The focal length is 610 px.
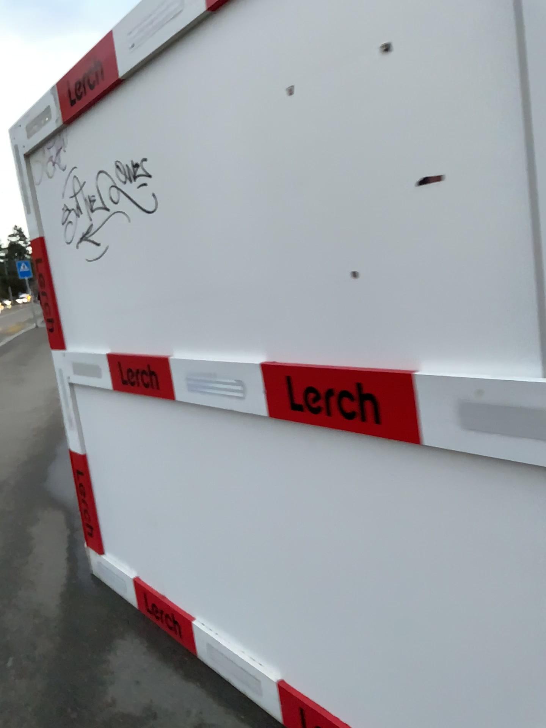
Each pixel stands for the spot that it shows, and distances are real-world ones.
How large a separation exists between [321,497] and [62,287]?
5.61 feet

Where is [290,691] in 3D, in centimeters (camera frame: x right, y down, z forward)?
(5, 100, 182)

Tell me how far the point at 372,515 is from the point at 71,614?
72.5 inches

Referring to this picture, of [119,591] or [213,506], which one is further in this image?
[119,591]

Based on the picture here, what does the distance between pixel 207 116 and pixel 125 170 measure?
521mm

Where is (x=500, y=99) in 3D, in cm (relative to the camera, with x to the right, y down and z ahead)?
(36, -40, 95)

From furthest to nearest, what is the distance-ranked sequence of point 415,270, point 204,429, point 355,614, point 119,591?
point 119,591, point 204,429, point 355,614, point 415,270

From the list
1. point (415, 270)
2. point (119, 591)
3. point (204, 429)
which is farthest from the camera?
point (119, 591)

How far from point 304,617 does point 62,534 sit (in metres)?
2.25

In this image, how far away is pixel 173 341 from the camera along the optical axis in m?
1.96

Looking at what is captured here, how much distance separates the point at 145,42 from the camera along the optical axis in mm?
1665

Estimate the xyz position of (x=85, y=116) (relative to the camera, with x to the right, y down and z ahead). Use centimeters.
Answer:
(-65, -84, 213)

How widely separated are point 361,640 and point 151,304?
1.20 m

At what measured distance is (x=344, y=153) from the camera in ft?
4.02

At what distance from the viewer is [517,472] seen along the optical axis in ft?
3.49

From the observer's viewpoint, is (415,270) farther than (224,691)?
No

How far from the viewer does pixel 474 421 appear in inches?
42.6

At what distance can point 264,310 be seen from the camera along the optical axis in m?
1.54

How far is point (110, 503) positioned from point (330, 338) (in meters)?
1.76

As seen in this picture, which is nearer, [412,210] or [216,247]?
[412,210]

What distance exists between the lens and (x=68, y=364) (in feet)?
9.03

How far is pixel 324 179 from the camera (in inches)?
50.6

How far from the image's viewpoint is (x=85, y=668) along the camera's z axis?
225 centimetres
